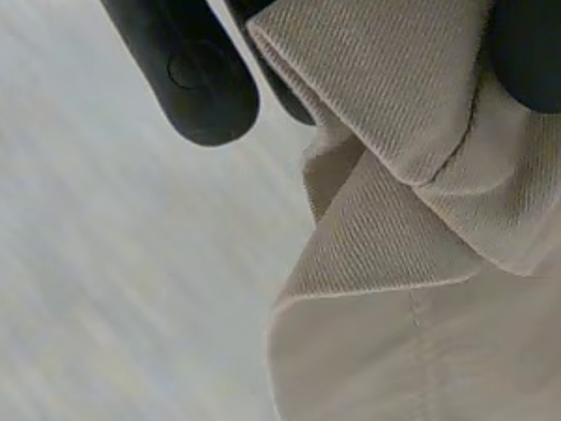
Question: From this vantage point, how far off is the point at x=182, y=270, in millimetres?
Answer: 546

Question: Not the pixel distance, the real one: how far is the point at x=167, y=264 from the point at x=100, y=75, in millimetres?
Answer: 145

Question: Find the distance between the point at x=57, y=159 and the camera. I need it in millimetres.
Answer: 544

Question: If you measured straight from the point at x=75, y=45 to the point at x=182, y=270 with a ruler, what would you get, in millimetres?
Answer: 180

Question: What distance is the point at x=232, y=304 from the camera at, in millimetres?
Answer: 548

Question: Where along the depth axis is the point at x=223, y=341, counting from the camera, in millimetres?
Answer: 545

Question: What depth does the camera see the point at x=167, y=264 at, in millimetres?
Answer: 546

